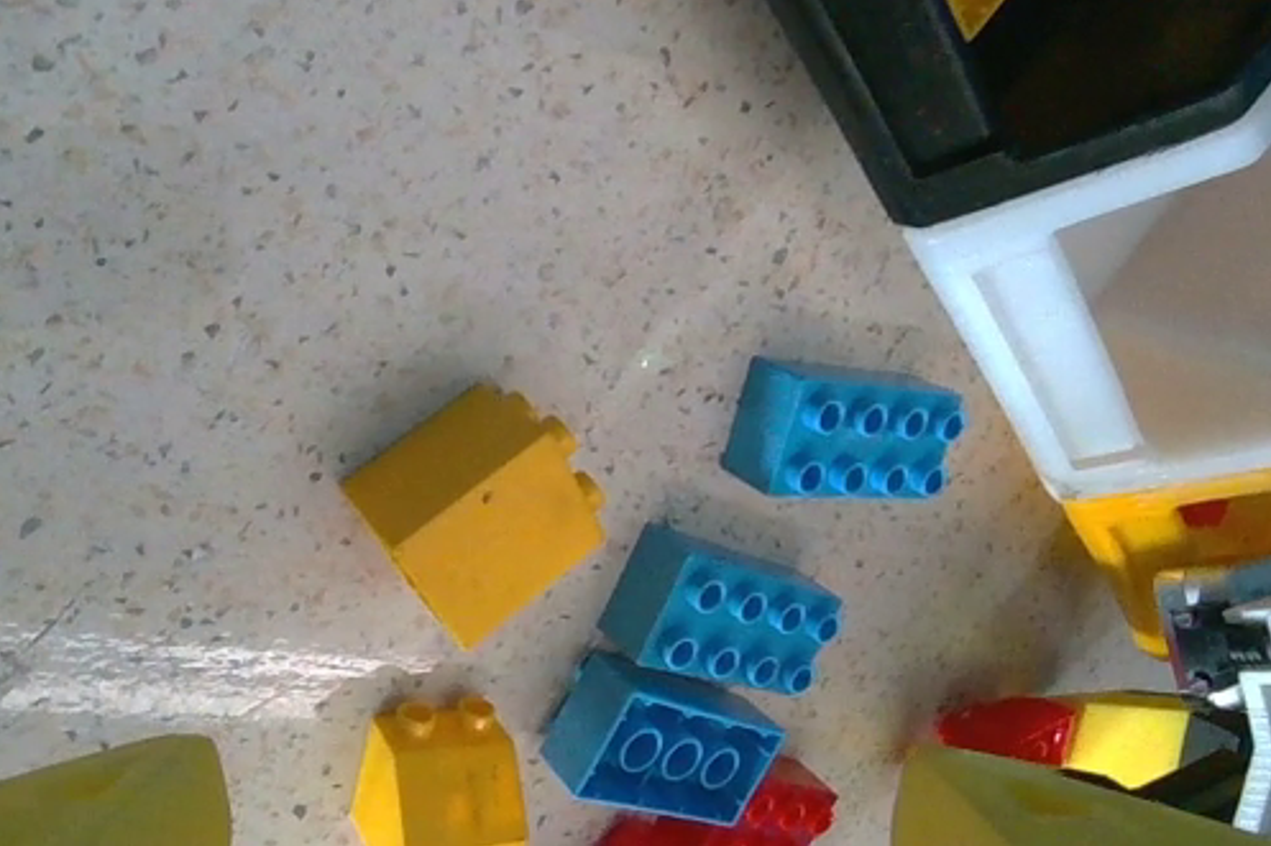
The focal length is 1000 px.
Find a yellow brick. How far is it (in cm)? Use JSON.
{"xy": [479, 507], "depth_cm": 19.3}
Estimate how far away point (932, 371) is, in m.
0.294
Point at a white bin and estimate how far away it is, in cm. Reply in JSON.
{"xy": [1154, 310], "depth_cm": 30.7}
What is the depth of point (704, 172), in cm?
23.0
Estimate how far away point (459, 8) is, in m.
0.189
